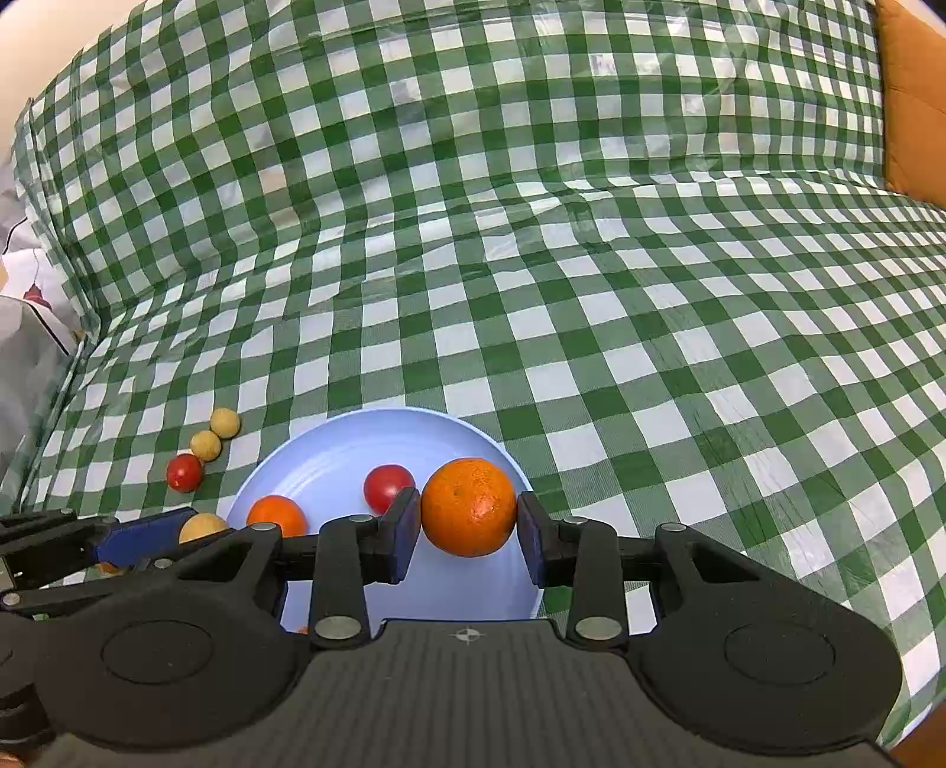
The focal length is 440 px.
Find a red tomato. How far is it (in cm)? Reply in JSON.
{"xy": [385, 481], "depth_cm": 25.0}
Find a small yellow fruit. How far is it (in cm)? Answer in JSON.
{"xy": [205, 443], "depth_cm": 31.2}
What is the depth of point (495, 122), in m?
0.46
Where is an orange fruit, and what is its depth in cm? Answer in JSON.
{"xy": [467, 502], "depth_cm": 13.5}
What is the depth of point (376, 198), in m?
0.51
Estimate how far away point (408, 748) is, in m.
0.04
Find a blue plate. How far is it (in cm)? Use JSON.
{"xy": [323, 465], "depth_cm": 28.8}
